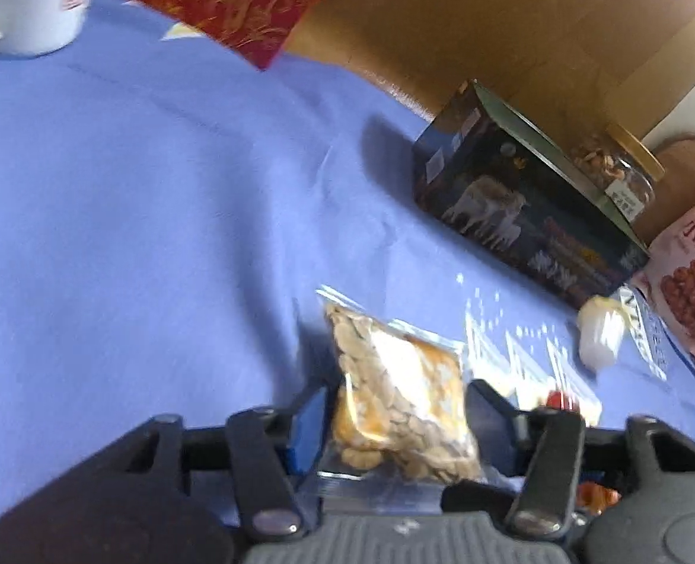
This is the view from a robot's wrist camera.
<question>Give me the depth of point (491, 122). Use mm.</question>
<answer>269 mm.</answer>
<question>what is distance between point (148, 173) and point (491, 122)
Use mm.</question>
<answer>212 mm.</answer>
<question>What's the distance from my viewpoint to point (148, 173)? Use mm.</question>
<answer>188 mm.</answer>
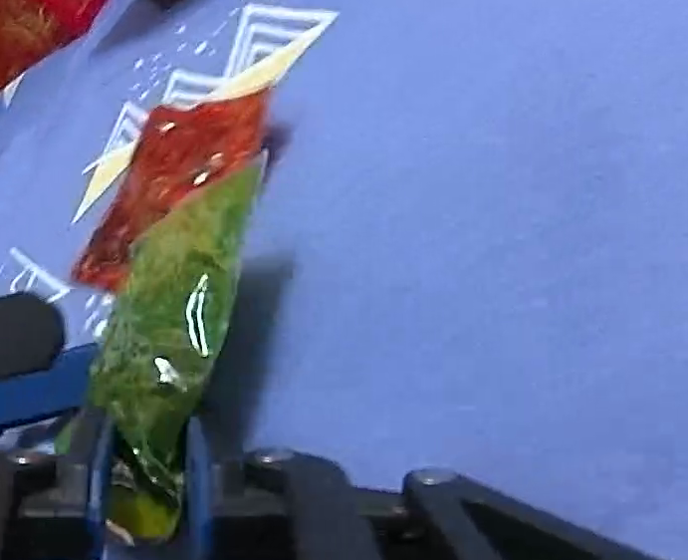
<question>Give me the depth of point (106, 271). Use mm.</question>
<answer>238 mm.</answer>
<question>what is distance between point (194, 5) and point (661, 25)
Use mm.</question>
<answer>268 mm.</answer>
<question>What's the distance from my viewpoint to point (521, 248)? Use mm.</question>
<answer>134 mm.</answer>
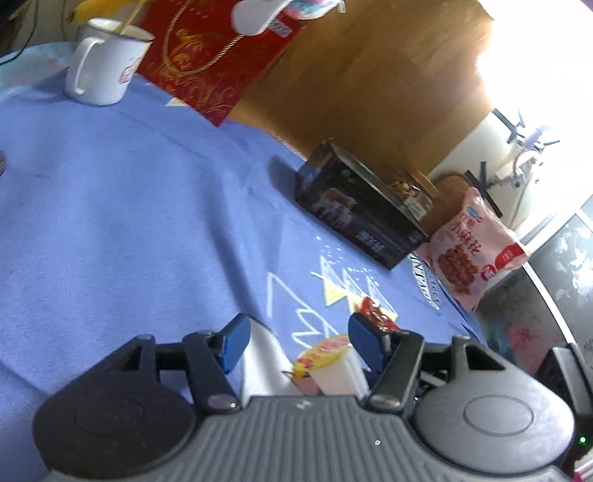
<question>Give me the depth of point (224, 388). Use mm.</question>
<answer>64 mm.</answer>
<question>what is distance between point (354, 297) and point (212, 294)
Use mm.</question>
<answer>175 mm.</answer>
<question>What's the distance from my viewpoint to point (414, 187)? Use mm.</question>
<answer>511 mm.</answer>
